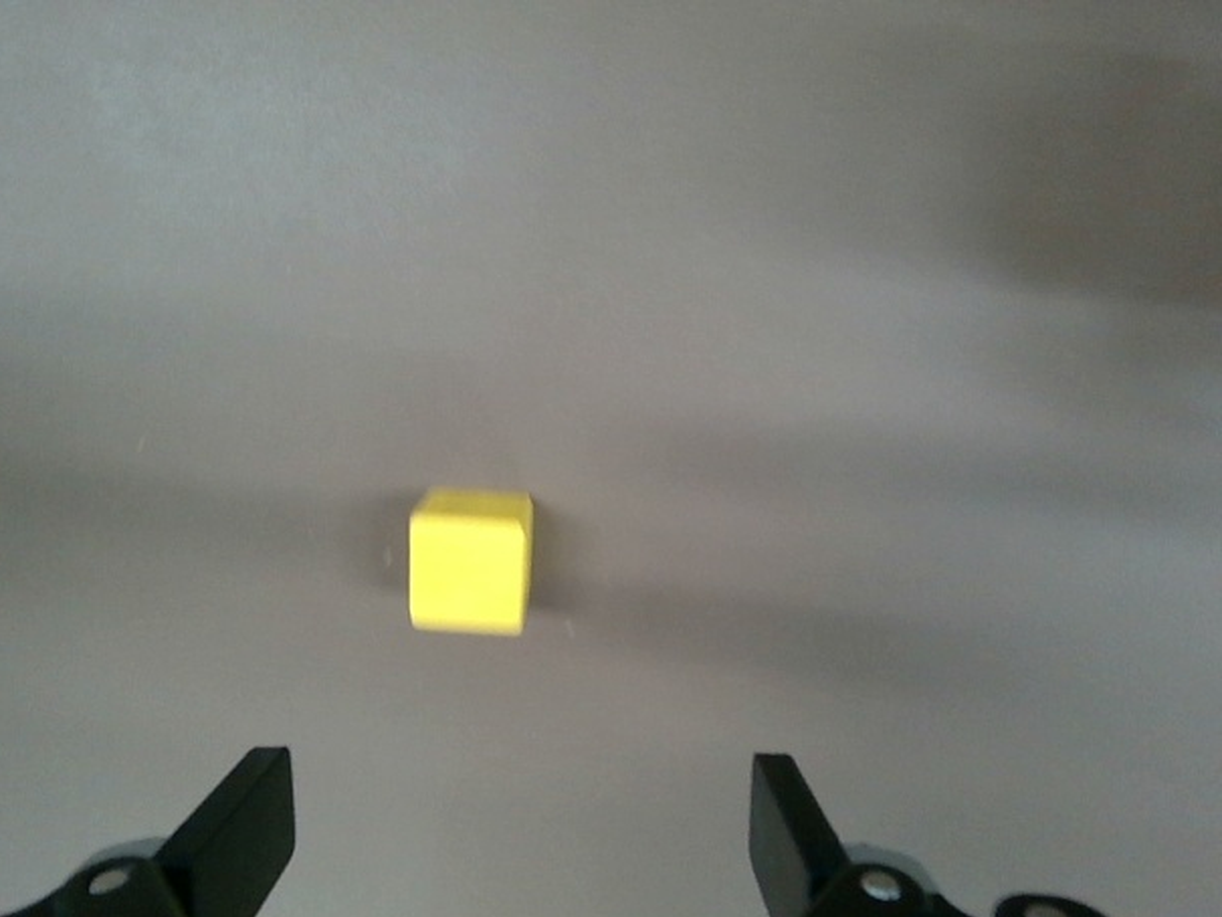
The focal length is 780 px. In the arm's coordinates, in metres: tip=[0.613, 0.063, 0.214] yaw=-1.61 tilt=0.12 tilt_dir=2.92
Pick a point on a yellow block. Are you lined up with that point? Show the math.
Yellow block: at (469, 536)
Going straight down, the gripper lands at: (563, 505)
Offset right in the picture: about -0.038 m
Offset up in the picture: about 0.001 m
Picture right, in the arm's axes = (cos(yaw), sin(yaw)) = (cos(-1.61), sin(-1.61)) = (-0.039, -0.999)
Picture up, in the arm's axes = (-sin(yaw), cos(yaw)) = (0.999, -0.039)
Move = offset right * picture right + offset up * picture up = -0.038 * (-0.039, -0.999) + 0.001 * (0.999, -0.039) = (0.002, 0.038) m
New position = tip + move = (0.613, 0.063) + (0.002, 0.038) = (0.615, 0.101) m
Length of the move = sqrt(0.002^2 + 0.038^2) = 0.038 m
Lined up (within 0.02 m)? 0.038 >= 0.02, so no
